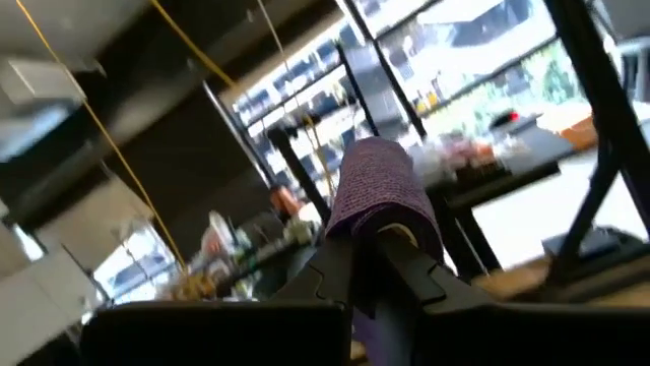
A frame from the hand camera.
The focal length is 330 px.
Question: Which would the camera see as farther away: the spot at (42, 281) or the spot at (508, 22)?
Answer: The spot at (42, 281).

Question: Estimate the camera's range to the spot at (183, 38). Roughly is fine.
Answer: 324 cm.

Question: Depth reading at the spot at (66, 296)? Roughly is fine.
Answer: 362 cm.

